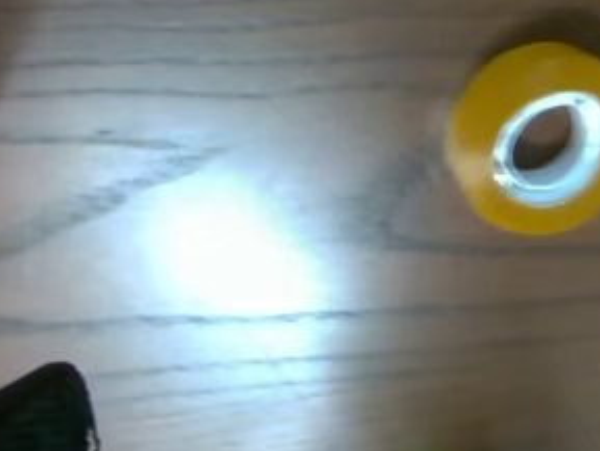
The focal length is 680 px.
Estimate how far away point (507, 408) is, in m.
0.258
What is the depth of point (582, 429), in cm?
26.8
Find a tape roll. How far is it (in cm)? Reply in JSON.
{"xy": [544, 77], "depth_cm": 19.1}
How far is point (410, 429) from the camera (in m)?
0.256
